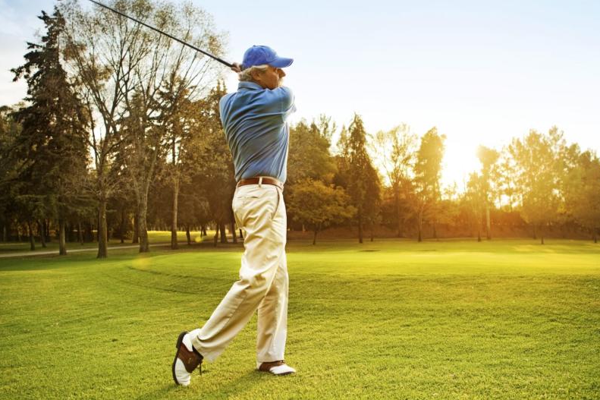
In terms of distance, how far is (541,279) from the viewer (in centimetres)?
838

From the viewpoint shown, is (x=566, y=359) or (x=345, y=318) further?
(x=345, y=318)

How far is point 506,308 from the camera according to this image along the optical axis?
22.0 feet

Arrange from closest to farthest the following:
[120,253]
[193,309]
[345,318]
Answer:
1. [345,318]
2. [193,309]
3. [120,253]

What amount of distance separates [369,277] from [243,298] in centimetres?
627

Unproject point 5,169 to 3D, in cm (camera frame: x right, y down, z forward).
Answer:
(-2765, -283, 3971)

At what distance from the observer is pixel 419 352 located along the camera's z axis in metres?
4.67

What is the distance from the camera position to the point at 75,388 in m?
3.70

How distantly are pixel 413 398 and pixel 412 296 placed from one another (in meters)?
4.77

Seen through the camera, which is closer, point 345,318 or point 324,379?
point 324,379

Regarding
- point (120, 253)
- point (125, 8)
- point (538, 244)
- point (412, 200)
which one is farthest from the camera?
point (412, 200)

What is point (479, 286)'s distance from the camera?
323 inches

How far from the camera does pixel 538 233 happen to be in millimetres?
63015

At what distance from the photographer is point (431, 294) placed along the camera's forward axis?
7950mm

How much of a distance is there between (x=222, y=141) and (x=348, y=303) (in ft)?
106

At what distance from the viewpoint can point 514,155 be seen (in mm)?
55781

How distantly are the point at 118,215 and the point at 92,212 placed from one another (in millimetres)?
19021

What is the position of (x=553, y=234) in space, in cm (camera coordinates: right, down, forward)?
(3869, 523, 6400)

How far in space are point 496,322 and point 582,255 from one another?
2075cm

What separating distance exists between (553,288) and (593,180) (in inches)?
2292

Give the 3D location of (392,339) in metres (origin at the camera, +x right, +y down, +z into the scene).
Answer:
(1.18, 1.78, 5.33)

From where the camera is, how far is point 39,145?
3164 cm

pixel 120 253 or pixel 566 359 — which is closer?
pixel 566 359
